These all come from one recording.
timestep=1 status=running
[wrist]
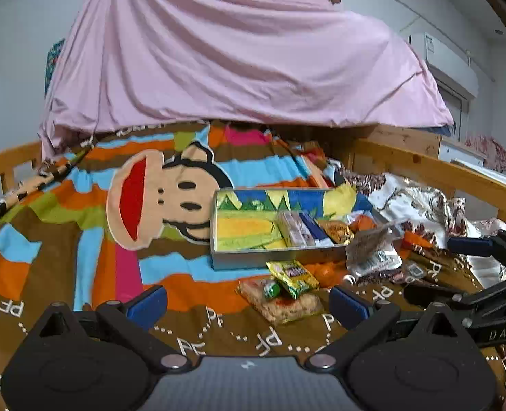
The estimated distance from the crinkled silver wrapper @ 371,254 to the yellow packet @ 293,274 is 16.6 cm.
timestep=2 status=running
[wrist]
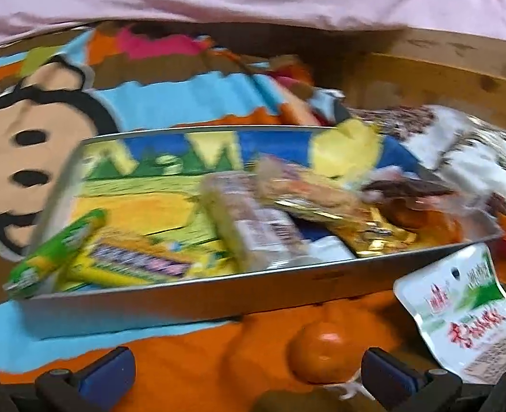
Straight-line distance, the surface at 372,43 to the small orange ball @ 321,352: 67.2 cm.
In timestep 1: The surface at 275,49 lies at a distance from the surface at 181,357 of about 88.6 cm.
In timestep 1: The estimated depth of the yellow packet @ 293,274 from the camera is 31.4 cm.
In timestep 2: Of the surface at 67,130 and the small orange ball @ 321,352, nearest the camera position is the small orange ball @ 321,352.
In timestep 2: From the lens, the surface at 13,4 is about 46.4 cm away.
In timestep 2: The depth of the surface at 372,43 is 65.2 cm.
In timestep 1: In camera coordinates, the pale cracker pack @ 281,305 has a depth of 28.1 cm.
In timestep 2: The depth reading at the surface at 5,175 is 30.7 cm.
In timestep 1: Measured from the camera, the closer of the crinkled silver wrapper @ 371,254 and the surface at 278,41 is the crinkled silver wrapper @ 371,254.
